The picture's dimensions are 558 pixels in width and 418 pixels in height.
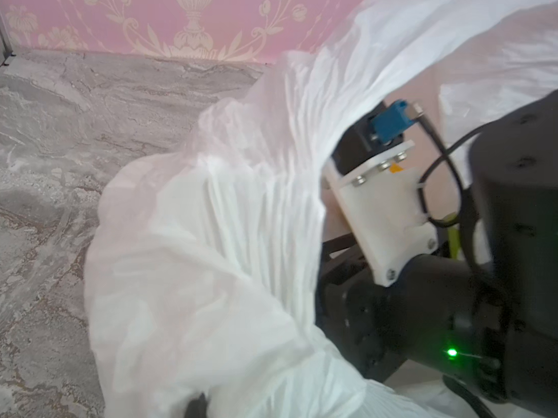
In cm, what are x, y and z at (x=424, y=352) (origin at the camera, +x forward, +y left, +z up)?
(18.2, -6.8, -6.6)

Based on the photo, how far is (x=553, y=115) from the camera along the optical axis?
134 mm

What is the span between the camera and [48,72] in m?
0.45

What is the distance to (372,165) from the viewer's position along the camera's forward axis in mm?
179

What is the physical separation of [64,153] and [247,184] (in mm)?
340

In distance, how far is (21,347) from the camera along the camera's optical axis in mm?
221

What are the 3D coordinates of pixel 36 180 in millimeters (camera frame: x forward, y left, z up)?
(322, 259, 29)

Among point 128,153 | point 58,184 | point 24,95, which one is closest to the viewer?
point 58,184

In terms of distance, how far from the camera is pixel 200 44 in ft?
1.84

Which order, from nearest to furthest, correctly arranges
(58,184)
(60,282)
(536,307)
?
(536,307) < (60,282) < (58,184)

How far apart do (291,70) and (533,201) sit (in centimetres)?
9.0

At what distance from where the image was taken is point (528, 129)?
0.437 ft

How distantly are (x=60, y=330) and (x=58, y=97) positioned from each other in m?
0.32

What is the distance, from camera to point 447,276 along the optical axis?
179 millimetres

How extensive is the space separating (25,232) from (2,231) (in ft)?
0.07

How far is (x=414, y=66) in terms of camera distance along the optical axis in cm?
14.8

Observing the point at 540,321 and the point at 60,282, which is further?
the point at 60,282

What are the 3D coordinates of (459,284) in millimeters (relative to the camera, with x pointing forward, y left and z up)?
(173, -79, -32)

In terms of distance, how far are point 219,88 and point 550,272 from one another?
0.45 metres

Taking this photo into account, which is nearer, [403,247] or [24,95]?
[403,247]

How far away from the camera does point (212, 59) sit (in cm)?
58.0

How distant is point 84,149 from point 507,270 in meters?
0.39

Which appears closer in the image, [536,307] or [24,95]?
[536,307]
